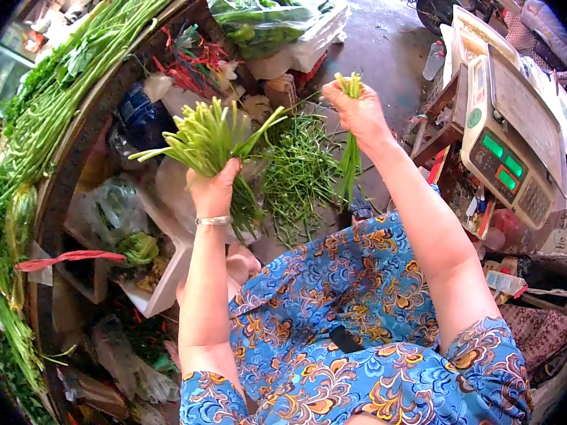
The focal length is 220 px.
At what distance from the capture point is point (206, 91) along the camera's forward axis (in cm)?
46.0

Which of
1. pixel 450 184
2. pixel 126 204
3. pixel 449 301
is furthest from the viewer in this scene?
pixel 126 204

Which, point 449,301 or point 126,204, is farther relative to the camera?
point 126,204

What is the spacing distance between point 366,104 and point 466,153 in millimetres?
216

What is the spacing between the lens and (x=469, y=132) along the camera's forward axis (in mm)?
273

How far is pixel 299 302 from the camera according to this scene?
462mm

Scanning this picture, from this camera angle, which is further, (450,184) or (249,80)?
(249,80)

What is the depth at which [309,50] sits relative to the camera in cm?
64.2

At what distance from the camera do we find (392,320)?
12.58 inches

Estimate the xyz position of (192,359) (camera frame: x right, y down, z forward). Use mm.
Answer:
(-129, 207, 235)

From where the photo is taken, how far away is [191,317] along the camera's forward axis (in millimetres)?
274

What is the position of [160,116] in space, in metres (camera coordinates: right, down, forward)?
(-0.438, -0.341, 0.627)

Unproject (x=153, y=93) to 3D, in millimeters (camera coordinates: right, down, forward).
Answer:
(-262, -239, 333)

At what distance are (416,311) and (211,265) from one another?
1.141 feet

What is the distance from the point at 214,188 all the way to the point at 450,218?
12.82 inches

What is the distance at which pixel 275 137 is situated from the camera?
772 millimetres

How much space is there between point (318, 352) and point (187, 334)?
229 millimetres

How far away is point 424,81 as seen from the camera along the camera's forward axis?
84.7 centimetres

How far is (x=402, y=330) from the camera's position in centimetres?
30.3

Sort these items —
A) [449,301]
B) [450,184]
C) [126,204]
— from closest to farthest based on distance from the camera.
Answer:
1. [449,301]
2. [450,184]
3. [126,204]

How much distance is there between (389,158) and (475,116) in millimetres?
247

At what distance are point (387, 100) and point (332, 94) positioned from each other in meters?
0.829
